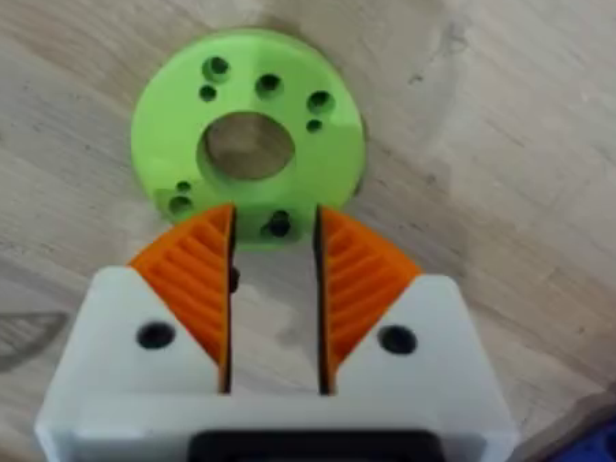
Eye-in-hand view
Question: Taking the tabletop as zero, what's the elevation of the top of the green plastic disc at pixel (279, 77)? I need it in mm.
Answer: roughly 22 mm

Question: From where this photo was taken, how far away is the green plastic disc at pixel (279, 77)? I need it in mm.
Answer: roughly 174 mm

